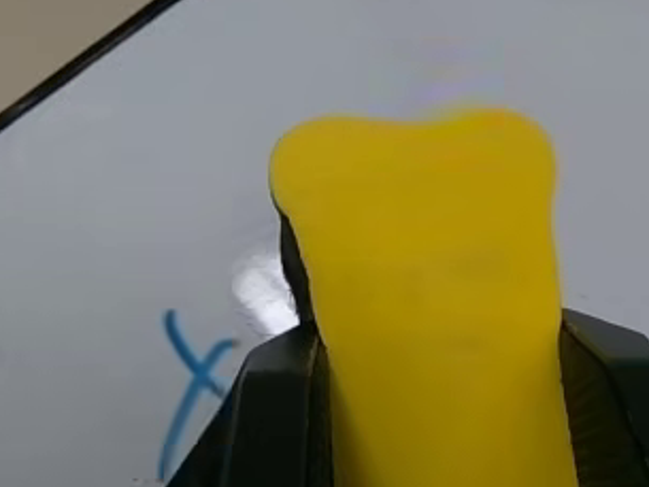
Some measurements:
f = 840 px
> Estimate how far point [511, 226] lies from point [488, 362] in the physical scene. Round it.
2 cm.
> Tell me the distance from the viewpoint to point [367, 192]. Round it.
10 cm.
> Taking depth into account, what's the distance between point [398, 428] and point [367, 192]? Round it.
3 cm.
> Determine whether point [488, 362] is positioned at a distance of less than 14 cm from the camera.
Yes.
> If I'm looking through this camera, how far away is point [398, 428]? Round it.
9 cm.
